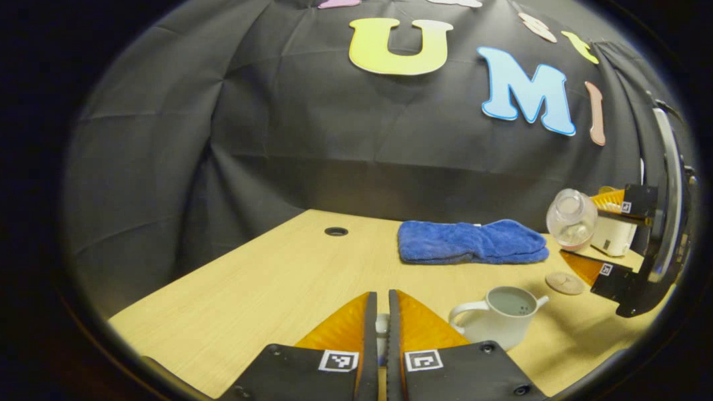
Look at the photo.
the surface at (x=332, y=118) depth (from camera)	23.3 inches.
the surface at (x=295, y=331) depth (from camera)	7.3 inches.
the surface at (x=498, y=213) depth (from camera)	22.1 inches.
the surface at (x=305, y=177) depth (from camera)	25.9 inches.
